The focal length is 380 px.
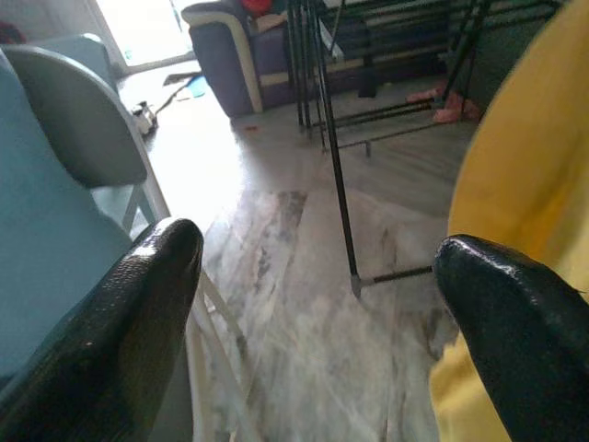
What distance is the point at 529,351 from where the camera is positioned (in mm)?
67

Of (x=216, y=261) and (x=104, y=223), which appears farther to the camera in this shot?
(x=216, y=261)

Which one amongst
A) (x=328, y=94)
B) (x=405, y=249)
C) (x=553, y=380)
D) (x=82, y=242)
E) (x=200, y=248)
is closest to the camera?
(x=553, y=380)

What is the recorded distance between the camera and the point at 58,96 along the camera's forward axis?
433 millimetres

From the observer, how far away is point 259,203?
1264 millimetres

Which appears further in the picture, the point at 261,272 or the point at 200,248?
the point at 261,272

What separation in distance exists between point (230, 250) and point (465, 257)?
108.5 centimetres

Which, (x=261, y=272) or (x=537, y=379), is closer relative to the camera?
(x=537, y=379)

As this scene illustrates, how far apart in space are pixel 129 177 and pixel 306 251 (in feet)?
2.210

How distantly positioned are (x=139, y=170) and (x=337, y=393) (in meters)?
0.608

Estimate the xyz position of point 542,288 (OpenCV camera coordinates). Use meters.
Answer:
(0.044, 0.012, 0.068)

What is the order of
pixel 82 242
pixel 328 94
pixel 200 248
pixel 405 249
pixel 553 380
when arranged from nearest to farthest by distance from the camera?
1. pixel 553 380
2. pixel 200 248
3. pixel 82 242
4. pixel 328 94
5. pixel 405 249

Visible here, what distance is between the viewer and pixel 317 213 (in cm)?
118.4

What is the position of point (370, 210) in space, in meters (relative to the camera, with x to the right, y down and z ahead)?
(0.219, -0.031, 1.160)

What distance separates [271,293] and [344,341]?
0.784 feet

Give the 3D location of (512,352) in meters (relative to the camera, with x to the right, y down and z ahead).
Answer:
(0.040, 0.025, 0.071)

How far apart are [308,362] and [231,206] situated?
0.617m

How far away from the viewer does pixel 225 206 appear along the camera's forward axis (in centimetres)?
128.5

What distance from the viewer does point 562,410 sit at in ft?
0.199

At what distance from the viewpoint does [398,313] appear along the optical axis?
0.901 m

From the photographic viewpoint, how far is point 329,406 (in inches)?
30.65

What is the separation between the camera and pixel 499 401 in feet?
0.247

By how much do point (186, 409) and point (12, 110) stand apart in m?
0.368
